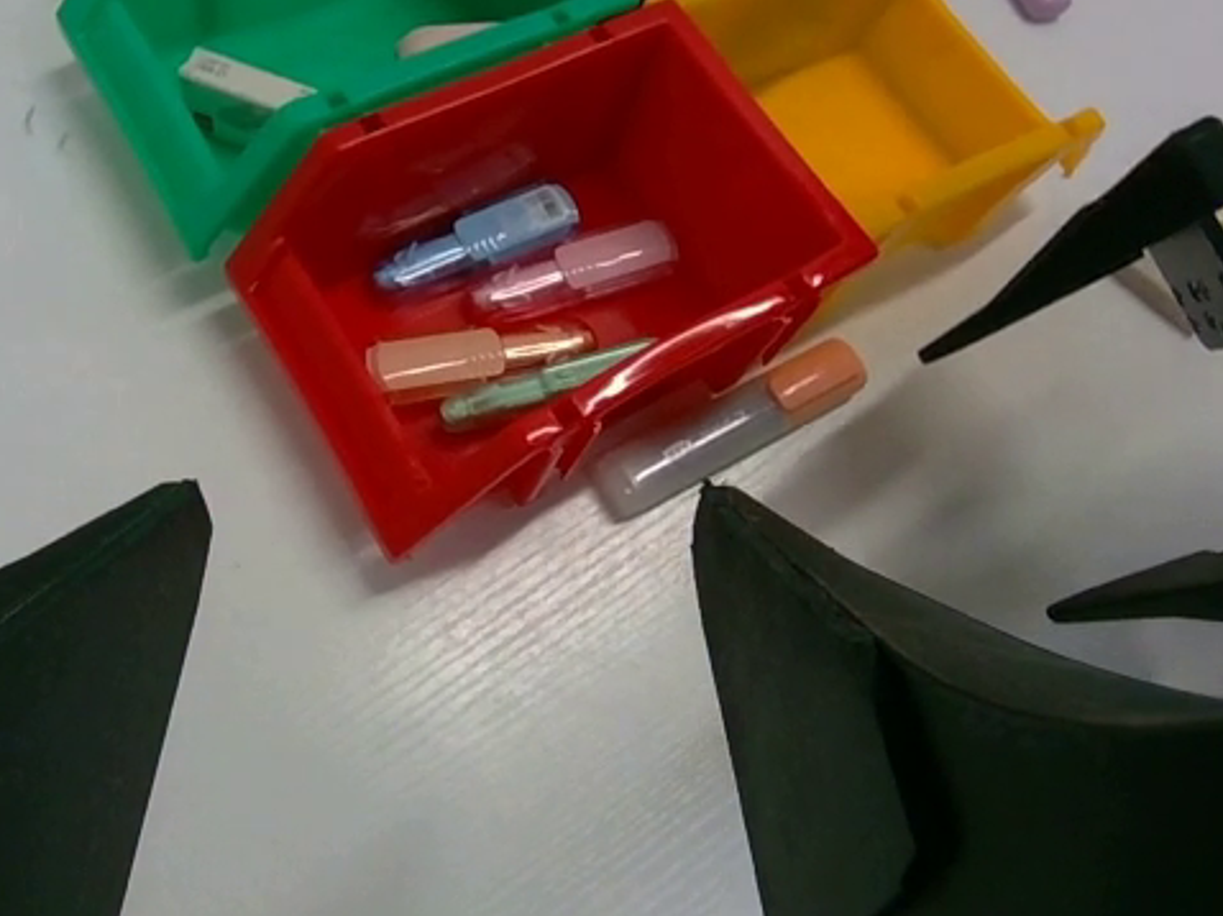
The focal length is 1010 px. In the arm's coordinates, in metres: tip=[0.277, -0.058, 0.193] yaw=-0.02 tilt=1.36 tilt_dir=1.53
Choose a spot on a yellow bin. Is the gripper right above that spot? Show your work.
Yellow bin: at (837, 31)
Where the gripper would land: (394, 723)
Offset right in the image ≈ 0.191 m
Offset up in the image ≈ 0.302 m
Image right, in the arm's axes = (cos(yaw), sin(yaw)) = (cos(-0.02), sin(-0.02)) = (1.000, -0.020)
Image up, in the arm's axes = (-sin(yaw), cos(yaw)) = (0.020, 1.000)
Move = offset right · image right + offset up · image up = 0.191 · (1.000, -0.020) + 0.302 · (0.020, 1.000) = (0.197, 0.298) m
Goal = tip + move = (0.277, -0.058) + (0.197, 0.298) = (0.474, 0.240) m
Length of the move = √(0.197² + 0.298²) = 0.357 m
Lined up (within 0.02 m)? 0.357 ≥ 0.02, so no
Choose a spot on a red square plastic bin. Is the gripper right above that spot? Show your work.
Red square plastic bin: at (625, 113)
Where the gripper would land: (394, 723)
Offset right in the image ≈ 0.081 m
Offset up in the image ≈ 0.221 m
Image right, in the arm's axes = (cos(yaw), sin(yaw)) = (cos(-0.02), sin(-0.02)) = (1.000, -0.020)
Image up, in the arm's axes = (-sin(yaw), cos(yaw)) = (0.020, 1.000)
Move = offset right · image right + offset up · image up = 0.081 · (1.000, -0.020) + 0.221 · (0.020, 1.000) = (0.085, 0.219) m
Goal = tip + move = (0.277, -0.058) + (0.085, 0.219) = (0.362, 0.161) m
Length of the move = √(0.085² + 0.219²) = 0.235 m
Lined up (within 0.02 m)? 0.235 ≥ 0.02, so no
